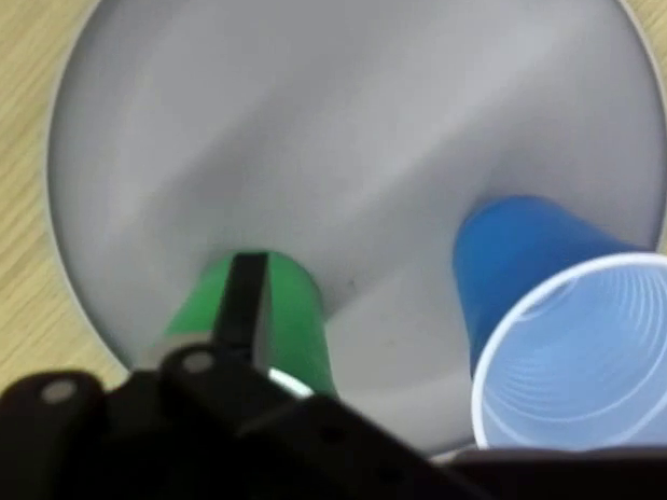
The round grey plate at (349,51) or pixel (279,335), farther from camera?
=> round grey plate at (349,51)
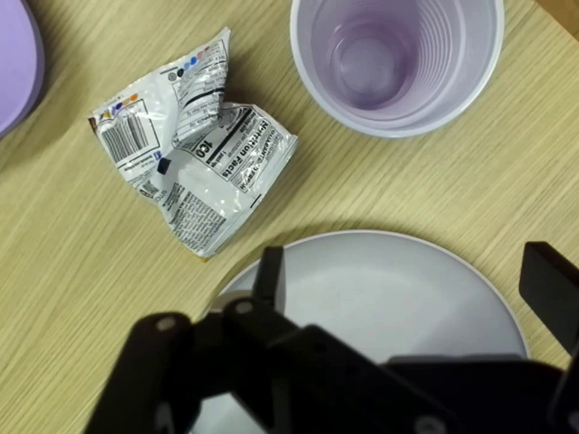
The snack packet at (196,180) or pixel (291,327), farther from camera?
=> snack packet at (196,180)
